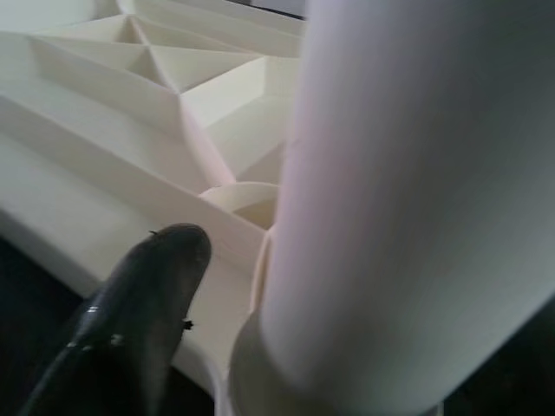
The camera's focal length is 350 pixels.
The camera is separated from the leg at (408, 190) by 1.8 inches.
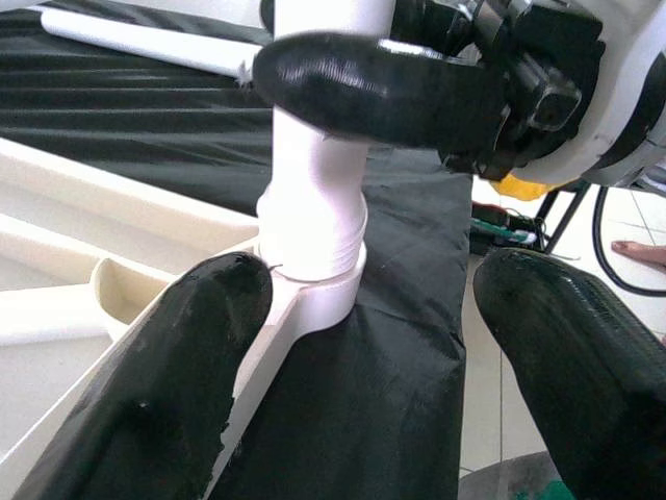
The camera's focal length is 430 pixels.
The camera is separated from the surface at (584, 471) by 2.6 inches.
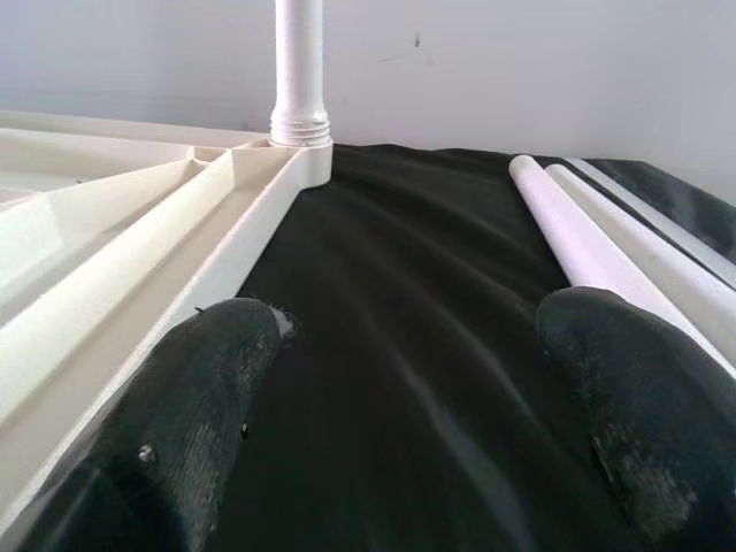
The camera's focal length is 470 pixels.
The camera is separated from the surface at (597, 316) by 3.3 inches.
